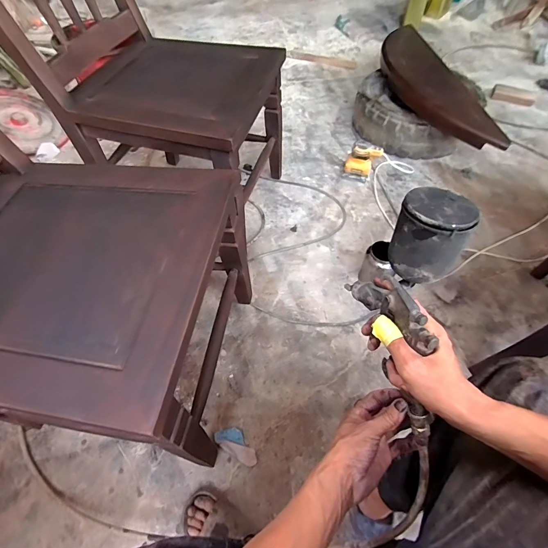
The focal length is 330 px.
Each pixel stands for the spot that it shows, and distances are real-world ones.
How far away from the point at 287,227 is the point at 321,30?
176.9cm

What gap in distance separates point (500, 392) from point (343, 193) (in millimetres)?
988

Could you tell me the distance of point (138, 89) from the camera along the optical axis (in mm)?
858

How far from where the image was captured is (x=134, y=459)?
76.2cm

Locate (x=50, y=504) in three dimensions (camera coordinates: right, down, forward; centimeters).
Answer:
(-48.9, 50.3, 71.4)

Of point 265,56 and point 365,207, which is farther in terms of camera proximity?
point 365,207

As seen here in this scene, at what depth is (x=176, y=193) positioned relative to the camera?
1.936ft

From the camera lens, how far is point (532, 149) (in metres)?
1.464

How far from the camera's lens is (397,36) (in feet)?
5.556

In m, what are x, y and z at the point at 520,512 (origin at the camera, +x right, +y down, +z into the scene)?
(0.274, 0.265, 0.363)

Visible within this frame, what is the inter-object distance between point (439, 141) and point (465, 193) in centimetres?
24.5

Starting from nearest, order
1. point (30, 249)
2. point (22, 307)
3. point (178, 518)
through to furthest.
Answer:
point (22, 307)
point (30, 249)
point (178, 518)

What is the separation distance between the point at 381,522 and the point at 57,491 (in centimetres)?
70.7

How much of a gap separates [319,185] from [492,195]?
2.197ft

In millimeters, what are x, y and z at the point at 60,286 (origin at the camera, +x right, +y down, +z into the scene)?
(-311, 18, 476)

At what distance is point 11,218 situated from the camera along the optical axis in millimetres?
567

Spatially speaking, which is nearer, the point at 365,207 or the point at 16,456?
the point at 16,456

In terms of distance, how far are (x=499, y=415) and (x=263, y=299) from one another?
0.728m

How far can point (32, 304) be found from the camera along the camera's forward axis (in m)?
0.463

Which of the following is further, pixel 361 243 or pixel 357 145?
pixel 357 145

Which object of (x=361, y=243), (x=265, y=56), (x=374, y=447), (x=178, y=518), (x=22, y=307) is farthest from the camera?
(x=361, y=243)

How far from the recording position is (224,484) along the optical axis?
28.98 inches

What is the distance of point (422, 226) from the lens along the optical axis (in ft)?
1.111
